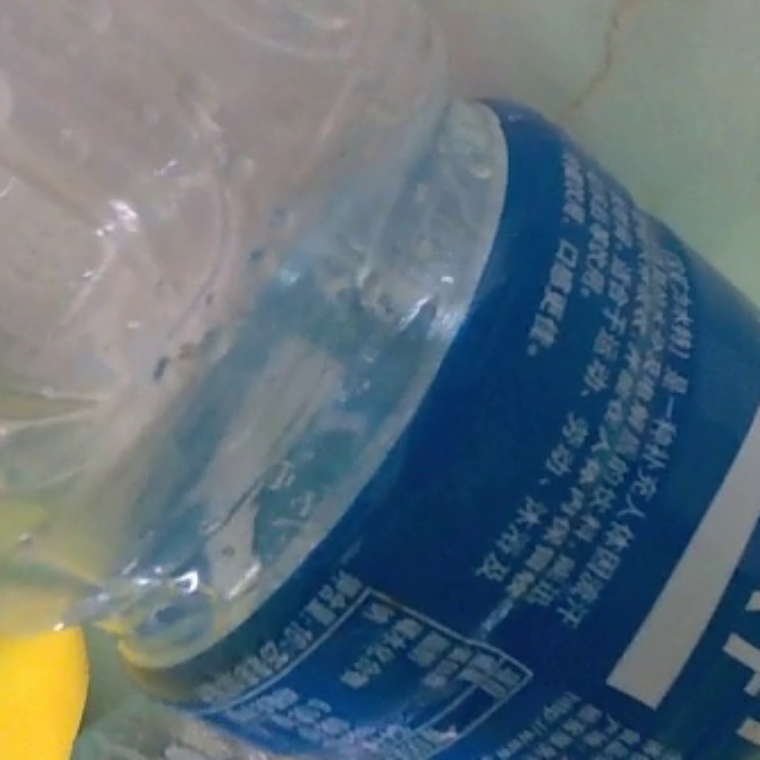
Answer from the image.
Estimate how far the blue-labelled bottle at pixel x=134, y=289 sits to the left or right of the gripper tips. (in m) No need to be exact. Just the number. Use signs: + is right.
-0.03
